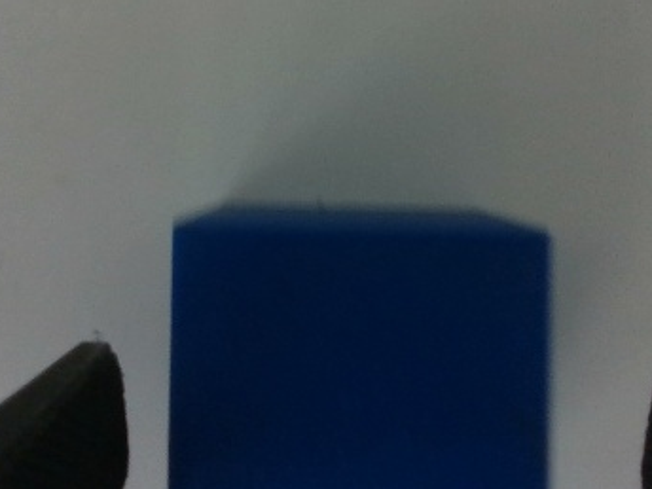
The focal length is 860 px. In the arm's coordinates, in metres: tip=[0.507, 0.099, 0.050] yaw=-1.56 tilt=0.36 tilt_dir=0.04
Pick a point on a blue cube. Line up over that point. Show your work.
Blue cube: at (361, 366)
Going straight down, the gripper lands at: (384, 403)
Offset right in the image ≈ -0.003 m
Offset up in the image ≈ 0.006 m
Image right, in the arm's axes = (cos(yaw), sin(yaw)) = (cos(-1.56), sin(-1.56)) = (0.011, -1.000)
Image up, in the arm's axes = (-sin(yaw), cos(yaw)) = (1.000, 0.011)
Move = offset right * image right + offset up * image up = -0.003 * (0.011, -1.000) + 0.006 * (1.000, 0.011) = (0.006, 0.003) m
Target = tip + move = (0.507, 0.099) + (0.006, 0.003) = (0.513, 0.102) m
Length of the move = sqrt(0.006^2 + 0.003^2) = 0.007 m
Lined up before moving (within 0.02 m)? 0.007 < 0.02, so yes
